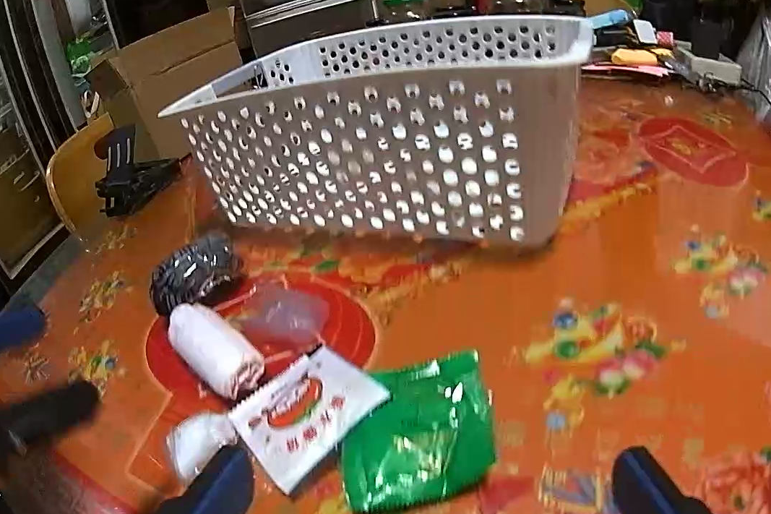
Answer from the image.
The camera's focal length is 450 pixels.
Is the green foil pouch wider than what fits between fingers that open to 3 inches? Nope.
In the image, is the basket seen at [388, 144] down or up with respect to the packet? Up.
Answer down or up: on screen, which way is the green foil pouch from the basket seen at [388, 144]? Down.
